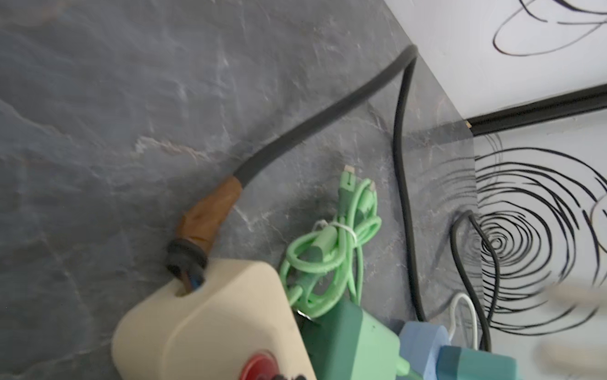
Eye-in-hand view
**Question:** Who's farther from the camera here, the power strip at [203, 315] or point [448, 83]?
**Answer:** point [448, 83]

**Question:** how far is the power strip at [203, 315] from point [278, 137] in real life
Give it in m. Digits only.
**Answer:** 0.095

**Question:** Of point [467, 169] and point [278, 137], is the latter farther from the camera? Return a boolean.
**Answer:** False

